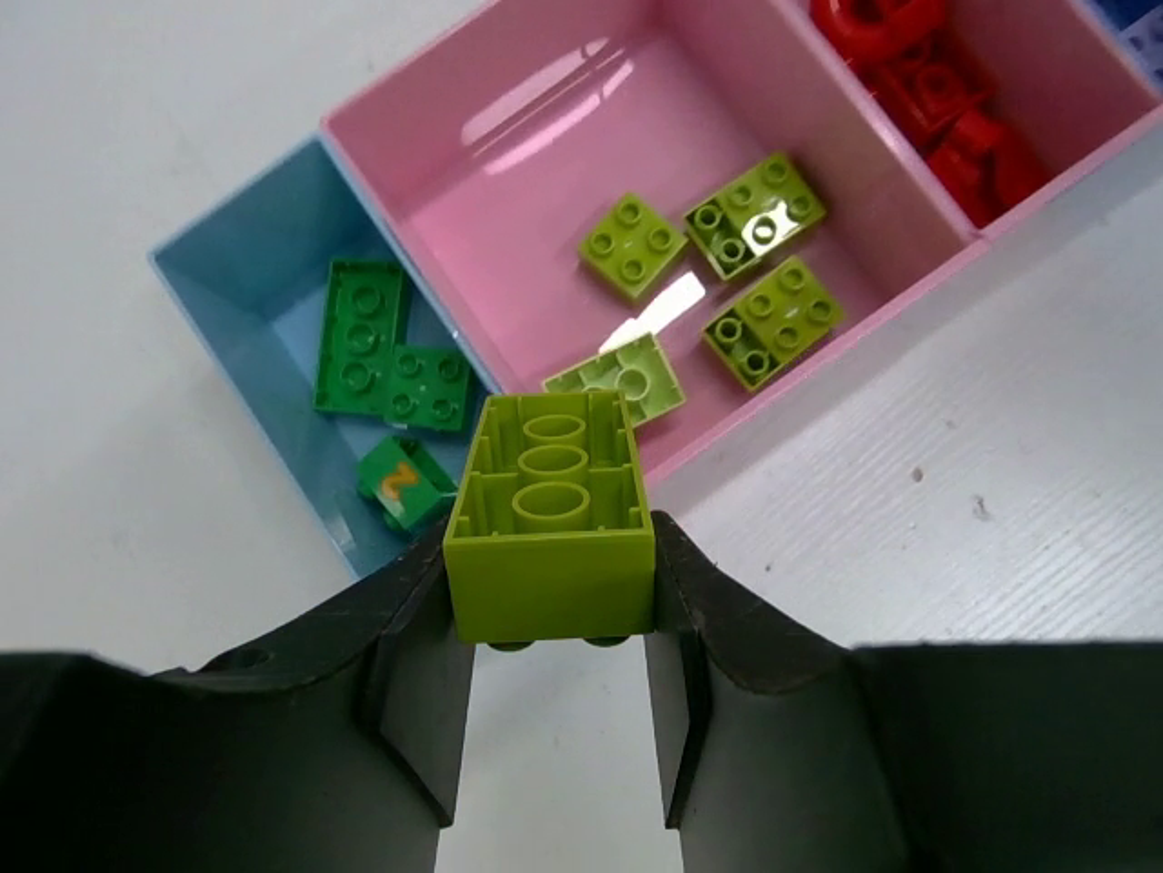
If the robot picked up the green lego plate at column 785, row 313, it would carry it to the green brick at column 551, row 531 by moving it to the left in the frame.
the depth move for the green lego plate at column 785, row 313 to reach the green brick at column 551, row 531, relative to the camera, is closer
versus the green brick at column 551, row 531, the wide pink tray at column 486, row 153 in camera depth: farther
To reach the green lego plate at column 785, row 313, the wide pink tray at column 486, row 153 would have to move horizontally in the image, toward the right.
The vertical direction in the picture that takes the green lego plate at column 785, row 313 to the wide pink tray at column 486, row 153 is up.
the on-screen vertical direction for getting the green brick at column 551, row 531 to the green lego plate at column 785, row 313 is up
